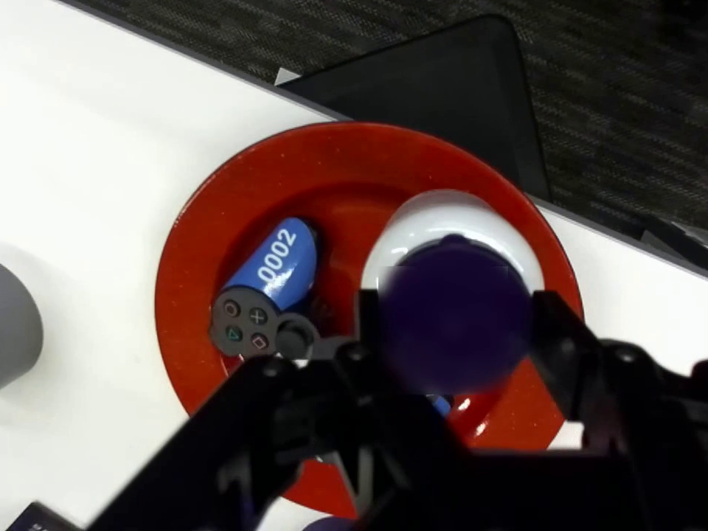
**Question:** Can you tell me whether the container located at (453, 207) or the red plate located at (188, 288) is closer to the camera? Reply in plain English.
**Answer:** From the camera's viewpoint, the closer of the container located at (453, 207) and the red plate located at (188, 288) is the container.

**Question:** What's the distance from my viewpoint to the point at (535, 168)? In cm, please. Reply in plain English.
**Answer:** Along the camera's viewing axis, the point at (535, 168) is 101.0 centimeters out.

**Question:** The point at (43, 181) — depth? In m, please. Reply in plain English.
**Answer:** In this image, the depth of the point at (43, 181) is roughly 0.358 meters.

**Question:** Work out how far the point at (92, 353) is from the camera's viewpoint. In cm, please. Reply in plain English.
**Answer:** The estimated depth of the point at (92, 353) from the camera is 39.4 centimeters.

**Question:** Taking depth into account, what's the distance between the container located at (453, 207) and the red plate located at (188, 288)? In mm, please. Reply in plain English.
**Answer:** A straight line from the container located at (453, 207) to the red plate located at (188, 288) would be 209 millimeters long.

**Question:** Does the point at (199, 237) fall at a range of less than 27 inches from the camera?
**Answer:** Yes.

